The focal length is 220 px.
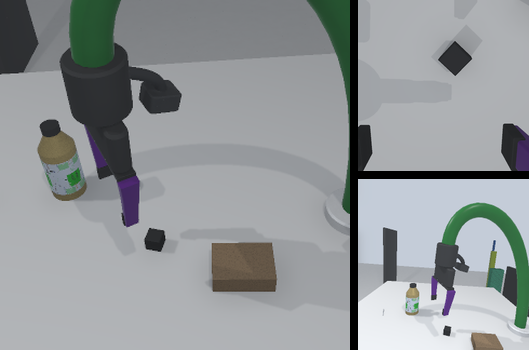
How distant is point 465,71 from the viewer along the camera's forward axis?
0.806ft

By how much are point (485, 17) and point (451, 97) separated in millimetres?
95

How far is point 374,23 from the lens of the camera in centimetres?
24.0

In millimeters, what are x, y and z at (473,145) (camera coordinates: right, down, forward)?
(36, 73, 267)

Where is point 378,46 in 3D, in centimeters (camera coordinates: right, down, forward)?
(-7.3, -4.4, 24.6)

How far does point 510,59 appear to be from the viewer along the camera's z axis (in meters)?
0.239

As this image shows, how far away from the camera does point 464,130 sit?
0.263 meters

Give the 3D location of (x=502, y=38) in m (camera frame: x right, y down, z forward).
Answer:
(0.062, -0.050, 0.234)

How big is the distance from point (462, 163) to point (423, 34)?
6.44 inches

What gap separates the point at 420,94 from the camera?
256mm

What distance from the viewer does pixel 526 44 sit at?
0.234 meters

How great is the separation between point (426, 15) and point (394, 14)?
0.034 meters

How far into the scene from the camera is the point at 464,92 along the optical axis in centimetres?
25.2

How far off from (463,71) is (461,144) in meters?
0.090

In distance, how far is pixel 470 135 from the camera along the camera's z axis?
26.4cm

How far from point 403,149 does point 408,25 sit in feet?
0.497

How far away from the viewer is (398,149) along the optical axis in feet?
0.907
